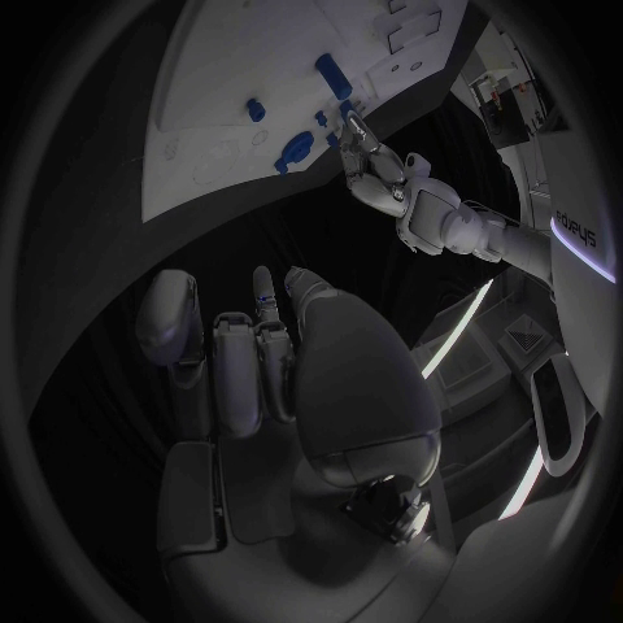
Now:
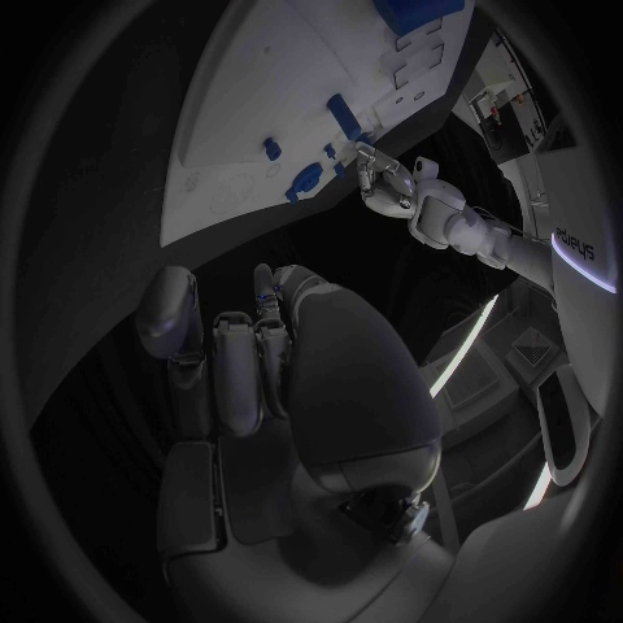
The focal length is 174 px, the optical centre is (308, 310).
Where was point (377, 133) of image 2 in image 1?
[371, 103]
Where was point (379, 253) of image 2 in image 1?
[373, 231]
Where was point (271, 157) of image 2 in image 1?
[255, 119]
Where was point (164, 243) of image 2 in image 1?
[146, 218]
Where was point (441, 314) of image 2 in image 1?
[436, 295]
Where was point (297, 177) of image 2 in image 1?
[287, 146]
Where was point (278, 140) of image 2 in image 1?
[262, 102]
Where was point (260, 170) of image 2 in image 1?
[245, 136]
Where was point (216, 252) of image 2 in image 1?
[203, 228]
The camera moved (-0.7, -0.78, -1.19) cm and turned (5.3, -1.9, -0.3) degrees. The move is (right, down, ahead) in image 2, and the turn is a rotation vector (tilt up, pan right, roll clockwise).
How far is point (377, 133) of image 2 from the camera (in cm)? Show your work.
Match in image 1: (371, 103)
Lens distortion: too large to triangulate
Estimated depth ≈ 25.6 cm
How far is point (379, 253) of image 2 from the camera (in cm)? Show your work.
Match in image 1: (373, 231)
Lens distortion: too large to triangulate
Estimated depth ≈ 86.8 cm
